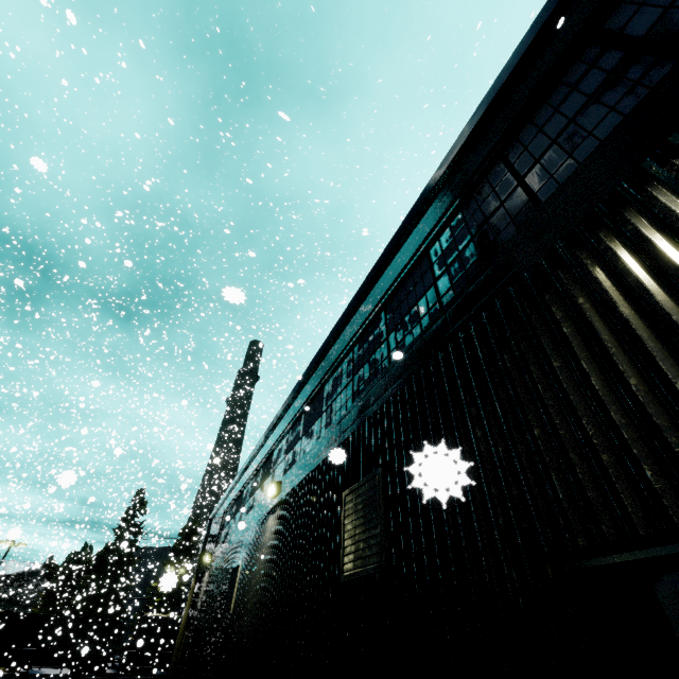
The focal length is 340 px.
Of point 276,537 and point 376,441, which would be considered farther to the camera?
point 276,537

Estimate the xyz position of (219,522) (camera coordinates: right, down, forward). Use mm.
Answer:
(-5470, 8313, 15422)

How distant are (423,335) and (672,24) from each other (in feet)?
10.2

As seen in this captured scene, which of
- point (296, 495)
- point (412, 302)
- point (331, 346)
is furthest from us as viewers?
point (331, 346)

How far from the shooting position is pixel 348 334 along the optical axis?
6715 mm

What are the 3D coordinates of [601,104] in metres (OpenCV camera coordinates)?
(2.21, -1.99, 2.88)

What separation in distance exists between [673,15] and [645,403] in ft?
9.72

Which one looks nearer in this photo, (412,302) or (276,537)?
(412,302)

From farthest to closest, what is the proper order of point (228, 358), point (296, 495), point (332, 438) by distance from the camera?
1. point (228, 358)
2. point (296, 495)
3. point (332, 438)

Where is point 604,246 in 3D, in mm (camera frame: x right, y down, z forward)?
(1777, -623, 2279)

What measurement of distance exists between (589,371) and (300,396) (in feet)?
23.7

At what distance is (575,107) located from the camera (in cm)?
314

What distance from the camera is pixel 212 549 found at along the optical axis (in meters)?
14.6

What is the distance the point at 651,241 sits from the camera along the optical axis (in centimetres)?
201

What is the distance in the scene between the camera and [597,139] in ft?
9.16

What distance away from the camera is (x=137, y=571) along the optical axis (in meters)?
49.0

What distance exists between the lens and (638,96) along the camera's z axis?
2572 millimetres

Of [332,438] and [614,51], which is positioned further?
[332,438]

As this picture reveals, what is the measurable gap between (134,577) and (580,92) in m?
63.4

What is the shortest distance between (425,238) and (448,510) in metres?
3.56

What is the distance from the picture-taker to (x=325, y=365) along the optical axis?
755 centimetres

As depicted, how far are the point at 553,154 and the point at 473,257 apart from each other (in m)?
1.16

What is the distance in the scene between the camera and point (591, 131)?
9.45ft
